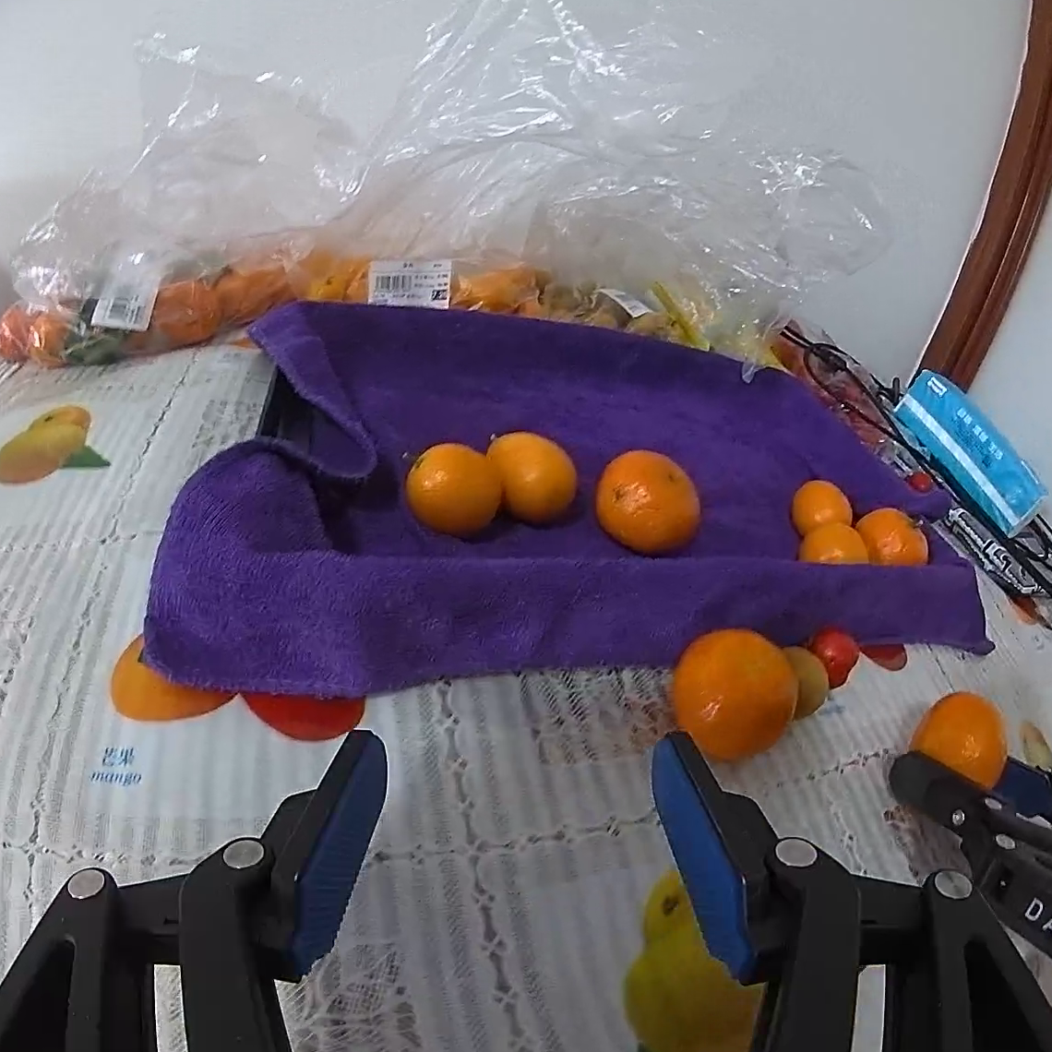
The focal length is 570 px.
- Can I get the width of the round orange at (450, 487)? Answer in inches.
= 1.3
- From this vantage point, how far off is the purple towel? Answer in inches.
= 5.3
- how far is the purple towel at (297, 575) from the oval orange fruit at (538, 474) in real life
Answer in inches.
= 4.0
